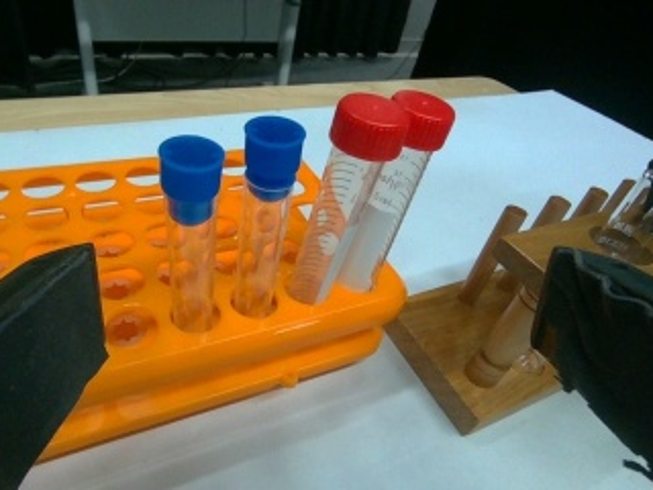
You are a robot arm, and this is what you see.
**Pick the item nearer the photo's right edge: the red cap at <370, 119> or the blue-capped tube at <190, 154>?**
The red cap

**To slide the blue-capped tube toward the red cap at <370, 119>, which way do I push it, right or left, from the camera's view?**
Right

